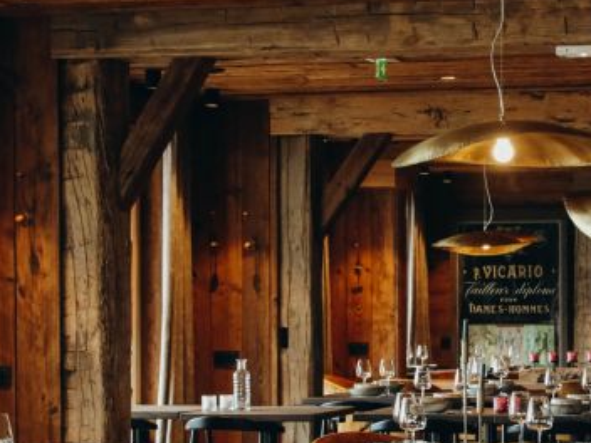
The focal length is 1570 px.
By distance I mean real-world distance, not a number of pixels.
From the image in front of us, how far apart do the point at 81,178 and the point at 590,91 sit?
4158 millimetres

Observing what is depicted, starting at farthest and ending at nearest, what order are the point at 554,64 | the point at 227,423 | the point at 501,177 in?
1. the point at 501,177
2. the point at 554,64
3. the point at 227,423

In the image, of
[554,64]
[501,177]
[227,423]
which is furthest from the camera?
[501,177]

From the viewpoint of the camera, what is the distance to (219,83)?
1073 centimetres

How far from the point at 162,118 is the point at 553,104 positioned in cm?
349

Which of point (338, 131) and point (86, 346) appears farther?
point (338, 131)

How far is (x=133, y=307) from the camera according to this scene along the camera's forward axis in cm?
1033

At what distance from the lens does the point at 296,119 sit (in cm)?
1144

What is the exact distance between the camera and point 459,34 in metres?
7.87

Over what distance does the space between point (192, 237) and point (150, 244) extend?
608 millimetres

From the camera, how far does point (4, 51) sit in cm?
842

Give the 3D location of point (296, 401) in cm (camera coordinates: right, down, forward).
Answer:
(0, 130, 1135)

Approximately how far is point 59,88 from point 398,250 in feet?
24.9

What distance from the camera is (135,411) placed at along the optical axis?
8953 mm

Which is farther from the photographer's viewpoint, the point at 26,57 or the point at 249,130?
the point at 249,130

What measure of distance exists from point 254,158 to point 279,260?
0.75 meters

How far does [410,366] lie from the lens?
43.6 feet

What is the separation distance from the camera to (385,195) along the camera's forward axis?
15.3 metres

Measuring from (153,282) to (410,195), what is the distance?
19.0ft

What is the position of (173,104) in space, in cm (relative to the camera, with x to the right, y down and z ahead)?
(-64, -62, 855)

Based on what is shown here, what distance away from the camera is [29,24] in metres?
8.42

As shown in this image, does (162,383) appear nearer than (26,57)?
No

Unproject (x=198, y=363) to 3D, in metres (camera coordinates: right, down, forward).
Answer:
(-0.67, 0.99, 11.08)
